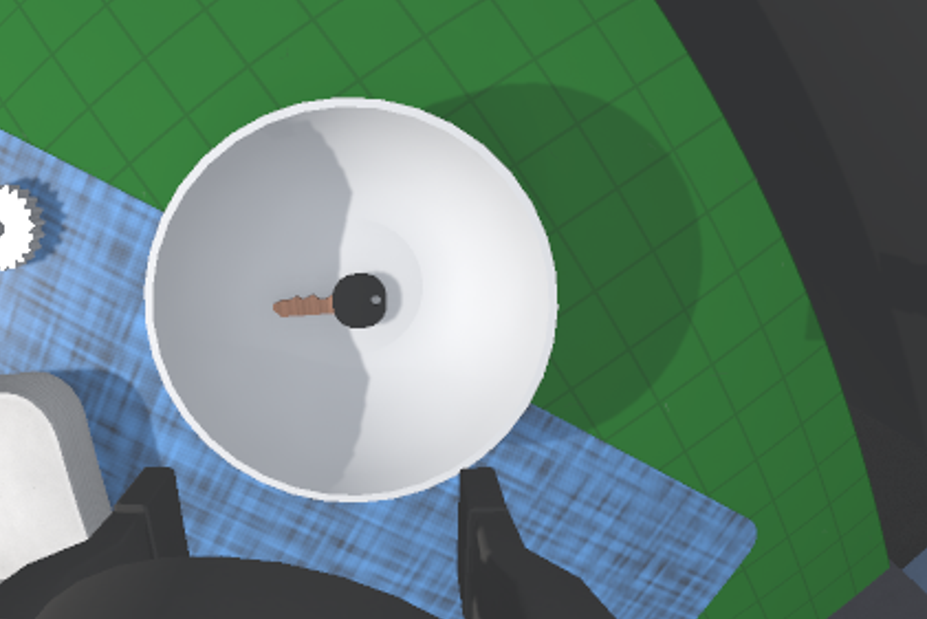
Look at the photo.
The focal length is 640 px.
the gear seen at <5, 227> horizontal side vs hand: left
vertical end effector jog to the key seen at <342, 302> in wrist frame: 16 mm up
fingertip distance (the bowl seen at <326, 227>): 152 mm
point <126, 245> depth along approach from the gripper tips: 146 mm
lateral gap from the fingertips to point <159, 428>: 92 mm to the left
fingertip plane to the key seen at <342, 302>: 141 mm
